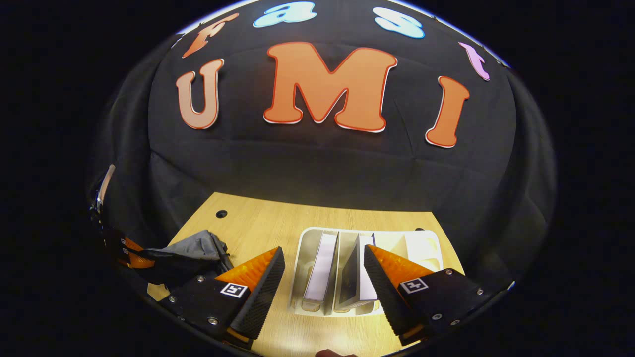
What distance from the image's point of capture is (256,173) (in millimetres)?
579

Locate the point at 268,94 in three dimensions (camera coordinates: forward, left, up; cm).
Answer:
(37.1, 14.4, 28.5)

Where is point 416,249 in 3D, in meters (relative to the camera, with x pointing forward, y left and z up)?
(0.282, -0.223, -0.172)

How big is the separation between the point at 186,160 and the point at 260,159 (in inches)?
17.57

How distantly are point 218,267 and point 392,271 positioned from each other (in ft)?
1.517

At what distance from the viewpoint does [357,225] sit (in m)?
0.571

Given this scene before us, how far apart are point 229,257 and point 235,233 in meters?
0.119

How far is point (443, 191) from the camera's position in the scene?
0.545m

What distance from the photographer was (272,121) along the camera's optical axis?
42.7 cm

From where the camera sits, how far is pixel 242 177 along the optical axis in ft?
1.972

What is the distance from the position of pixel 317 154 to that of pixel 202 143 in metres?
0.477

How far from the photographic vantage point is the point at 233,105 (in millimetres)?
395

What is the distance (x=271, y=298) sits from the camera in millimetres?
84

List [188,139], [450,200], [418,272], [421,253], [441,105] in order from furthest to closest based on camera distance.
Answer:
1. [450,200]
2. [188,139]
3. [441,105]
4. [421,253]
5. [418,272]

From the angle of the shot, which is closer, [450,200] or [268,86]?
[268,86]

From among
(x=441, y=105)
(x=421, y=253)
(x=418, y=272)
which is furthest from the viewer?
(x=441, y=105)

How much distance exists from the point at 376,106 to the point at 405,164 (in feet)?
0.813

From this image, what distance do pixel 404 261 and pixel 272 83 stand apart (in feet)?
1.650

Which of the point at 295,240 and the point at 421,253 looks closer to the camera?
the point at 421,253

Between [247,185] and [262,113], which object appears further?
[247,185]

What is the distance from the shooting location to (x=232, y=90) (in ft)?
1.180

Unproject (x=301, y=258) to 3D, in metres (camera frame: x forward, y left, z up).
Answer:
(0.358, 0.042, -0.216)

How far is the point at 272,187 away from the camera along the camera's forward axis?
0.622 meters
